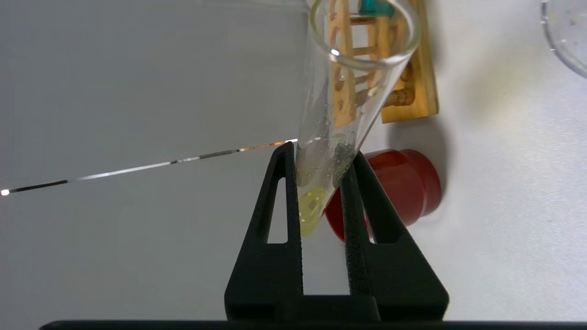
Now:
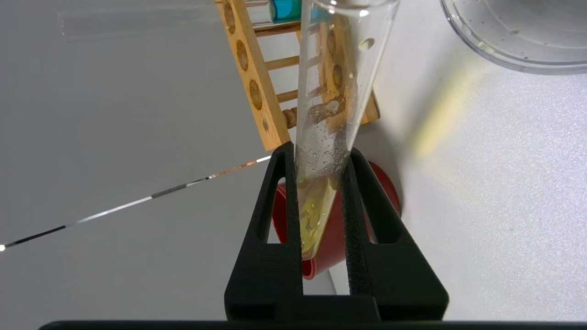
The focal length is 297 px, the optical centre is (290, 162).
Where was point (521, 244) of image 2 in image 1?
[556, 234]
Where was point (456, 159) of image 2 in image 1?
[509, 156]
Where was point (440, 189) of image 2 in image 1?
[487, 181]
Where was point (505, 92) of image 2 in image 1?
[572, 103]
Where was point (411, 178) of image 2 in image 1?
[458, 170]
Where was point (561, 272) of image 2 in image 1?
out of view
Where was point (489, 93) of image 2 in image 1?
[555, 102]
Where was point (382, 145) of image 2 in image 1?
[434, 138]
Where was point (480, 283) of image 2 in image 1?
[508, 266]
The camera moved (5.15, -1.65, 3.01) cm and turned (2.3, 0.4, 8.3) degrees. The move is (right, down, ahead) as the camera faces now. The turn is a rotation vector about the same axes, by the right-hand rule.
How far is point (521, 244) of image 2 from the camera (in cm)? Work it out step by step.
In image 1: (556, 234)
Lens distortion: small
Without the rotation = (556, 234) rotated by (-2.3, -0.4, -8.3) degrees = (563, 207)
Disparity in x = 563 − 521 = 42 px
Pixels from centre = 563 − 290 = 273 px
Depth = (focal length × move right − pixels from centre × move ahead) ÷ disparity = (297 × 5.15 − 273 × 3.01) ÷ 42 = (1529.55 − 821.73) ÷ 42 = 707.82 ÷ 42 = 16.9 cm
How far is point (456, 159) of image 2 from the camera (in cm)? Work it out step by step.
In image 1: (509, 156)
Lens distortion: small
Without the rotation = (509, 156) rotated by (-2.3, -0.4, -8.3) degrees = (503, 137)
Disparity in x = 503 − 456 = 47 px
Pixels from centre = 503 − 290 = 213 px
Depth = (focal length × move right − pixels from centre × move ahead) ÷ disparity = (297 × 5.15 − 213 × 3.01) ÷ 47 = (1529.55 − 641.13) ÷ 47 = 888.42 ÷ 47 = 18.9 cm
